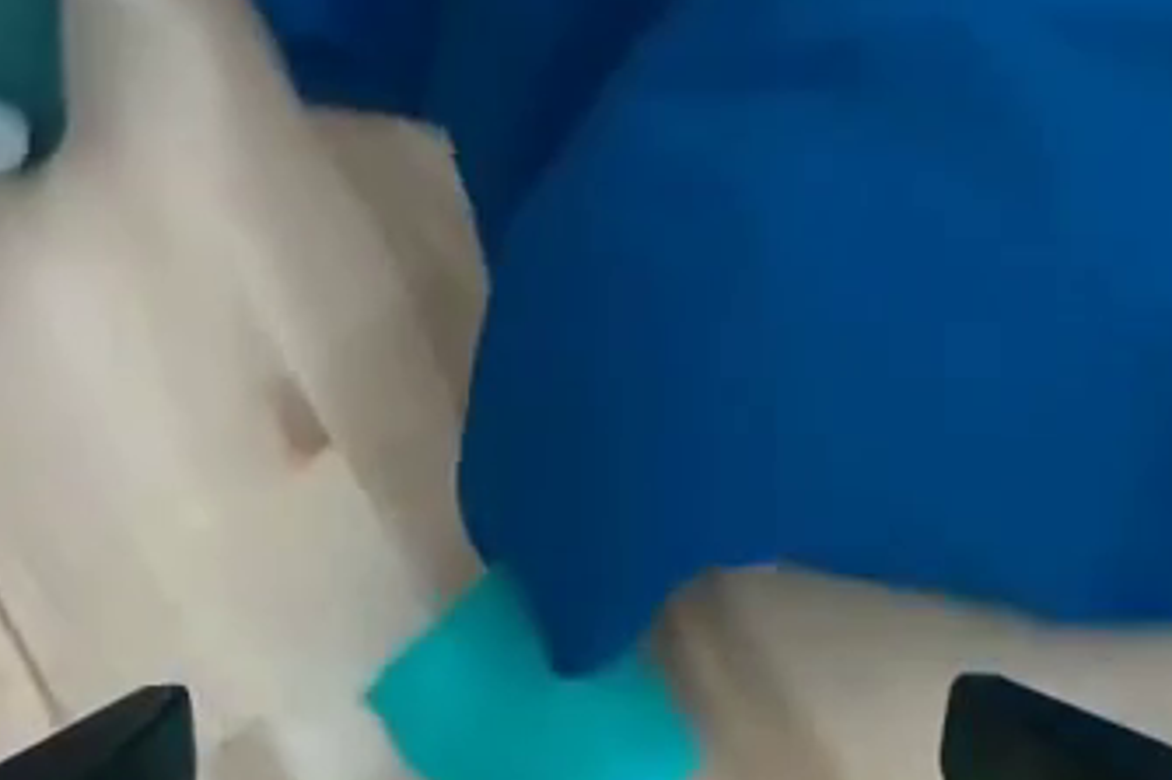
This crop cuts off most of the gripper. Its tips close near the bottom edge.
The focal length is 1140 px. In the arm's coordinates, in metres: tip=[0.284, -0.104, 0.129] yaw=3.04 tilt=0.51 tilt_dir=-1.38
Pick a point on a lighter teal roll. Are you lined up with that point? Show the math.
Lighter teal roll: pixel (533, 732)
Where the gripper would land: (637, 728)
Offset right in the image ≈ -0.018 m
Offset up in the image ≈ -0.001 m
Image right, in the arm's axes = (cos(yaw), sin(yaw)) = (cos(3.04), sin(3.04)) = (-0.995, 0.101)
Image up, in the arm's axes = (-sin(yaw), cos(yaw)) = (-0.101, -0.995)
Move = offset right × image right + offset up × image up = -0.018 × (-0.995, 0.101) + (-0.001) × (-0.101, -0.995) = (0.018, -0.001) m
New position = tip + move = (0.284, -0.104) + (0.018, -0.001) = (0.302, -0.105) m
Distance to move = √(0.018² + (-0.001)²) = 0.018 m
Lined up (within 0.02 m)? 0.018 < 0.02, so yes
